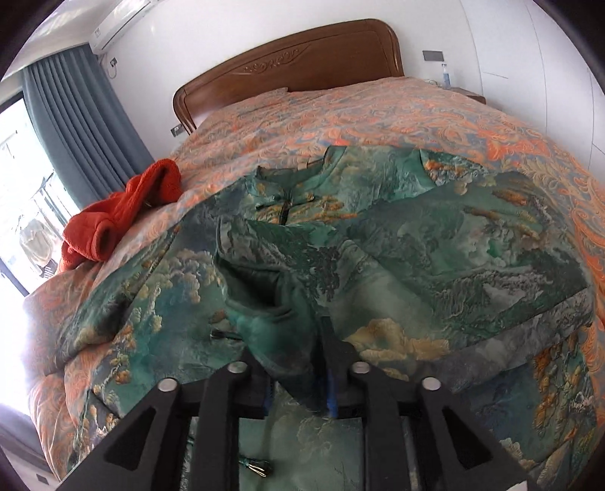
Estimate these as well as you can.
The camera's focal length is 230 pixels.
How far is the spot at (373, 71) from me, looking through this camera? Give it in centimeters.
Depth: 109.2 cm.
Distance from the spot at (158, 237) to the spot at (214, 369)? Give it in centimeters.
They're about 31.0 cm apart.
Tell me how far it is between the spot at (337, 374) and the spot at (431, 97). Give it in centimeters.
About 82.3 cm, straight-line.
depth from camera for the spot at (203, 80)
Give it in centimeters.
It's about 129.2 cm away.
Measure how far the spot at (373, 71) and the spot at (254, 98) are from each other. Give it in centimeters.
Somewhere around 80.3 cm.
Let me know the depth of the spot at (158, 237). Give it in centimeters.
That's 36.9 cm.
